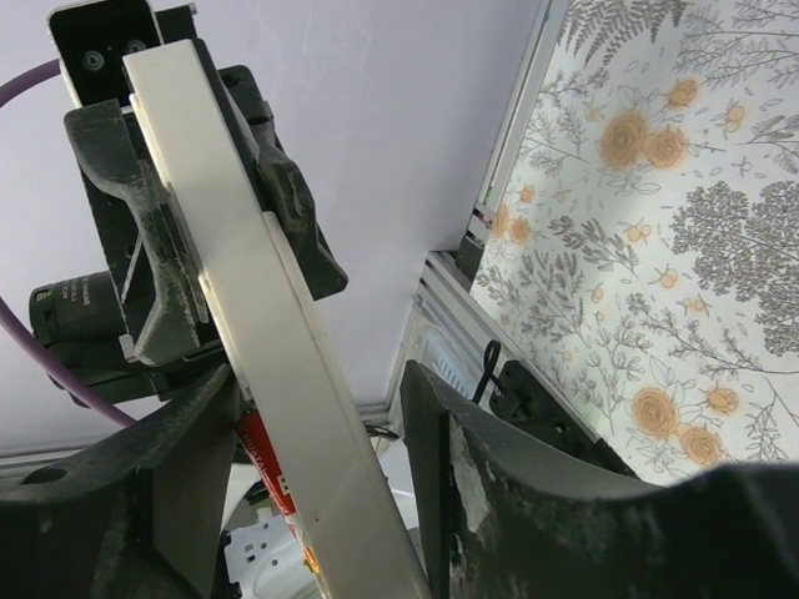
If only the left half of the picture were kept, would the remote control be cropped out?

No

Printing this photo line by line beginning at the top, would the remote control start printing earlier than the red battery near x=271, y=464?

Yes

